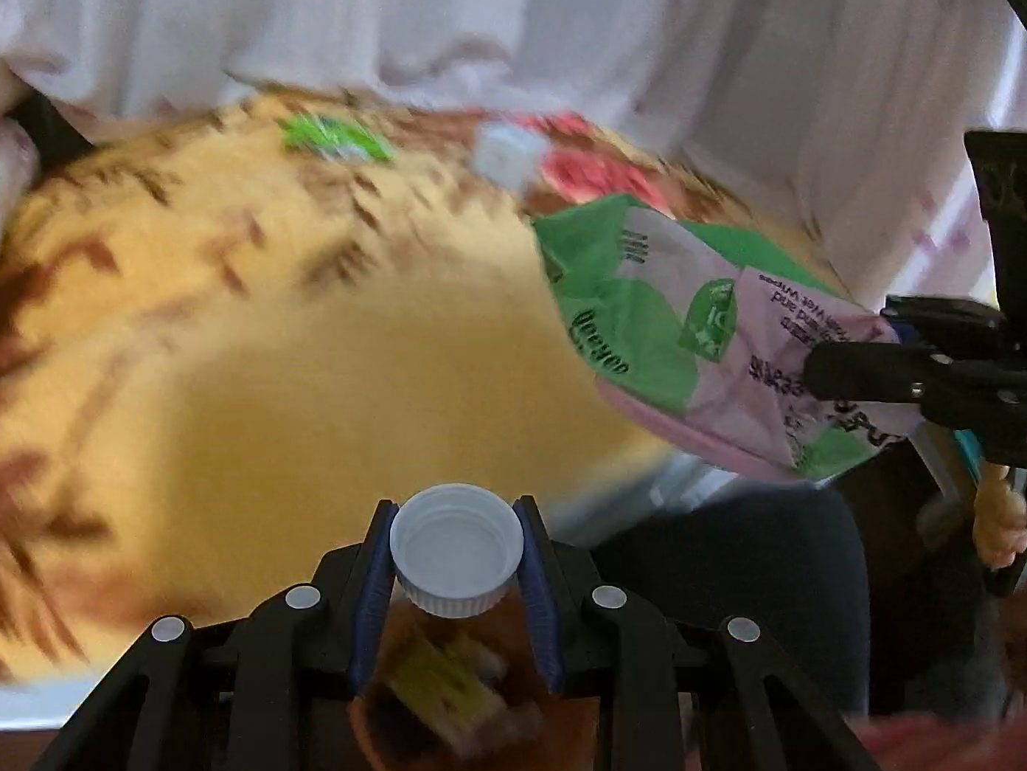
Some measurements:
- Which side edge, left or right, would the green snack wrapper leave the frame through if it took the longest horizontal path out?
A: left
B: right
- B
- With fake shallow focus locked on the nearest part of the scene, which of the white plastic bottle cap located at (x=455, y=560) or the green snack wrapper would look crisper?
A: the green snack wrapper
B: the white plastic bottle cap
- B
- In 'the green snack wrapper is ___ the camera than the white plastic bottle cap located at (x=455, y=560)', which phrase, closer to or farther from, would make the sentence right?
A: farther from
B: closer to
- A
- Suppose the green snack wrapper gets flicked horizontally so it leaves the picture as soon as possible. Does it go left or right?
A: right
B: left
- B
